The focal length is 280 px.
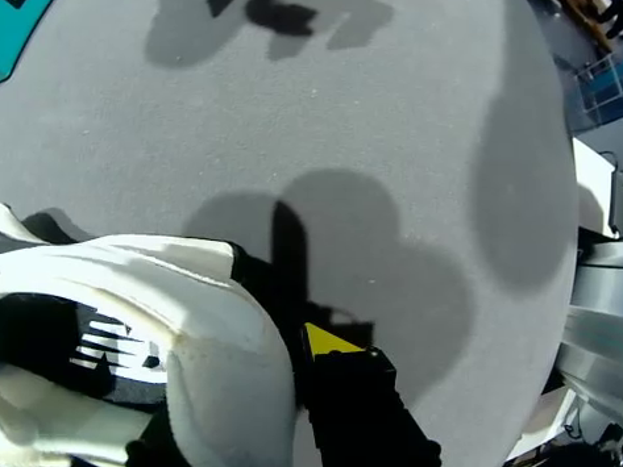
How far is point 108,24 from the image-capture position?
0.145 m

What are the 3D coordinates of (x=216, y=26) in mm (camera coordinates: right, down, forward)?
(-66, -149, 152)

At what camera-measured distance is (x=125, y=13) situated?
5.74 inches

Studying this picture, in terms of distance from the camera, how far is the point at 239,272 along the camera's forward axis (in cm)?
14.7

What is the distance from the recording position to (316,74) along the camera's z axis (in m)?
0.155

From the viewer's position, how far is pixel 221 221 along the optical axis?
152 mm

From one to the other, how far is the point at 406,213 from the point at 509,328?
12.6 centimetres

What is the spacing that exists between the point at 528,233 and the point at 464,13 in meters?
0.197

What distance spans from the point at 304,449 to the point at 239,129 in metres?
0.218

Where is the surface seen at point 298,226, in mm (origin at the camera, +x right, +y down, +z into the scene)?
(-7, -4, 154)

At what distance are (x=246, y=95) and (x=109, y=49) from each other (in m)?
0.141

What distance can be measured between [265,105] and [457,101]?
0.133 m

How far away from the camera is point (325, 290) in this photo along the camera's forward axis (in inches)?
6.10

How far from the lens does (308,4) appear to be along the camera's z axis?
155 mm

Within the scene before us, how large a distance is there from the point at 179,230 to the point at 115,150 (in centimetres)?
7.7

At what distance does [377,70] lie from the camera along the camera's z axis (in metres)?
0.158

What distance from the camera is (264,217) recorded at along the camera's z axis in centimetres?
15.3

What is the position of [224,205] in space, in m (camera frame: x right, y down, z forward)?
(-0.049, -0.016, 0.152)
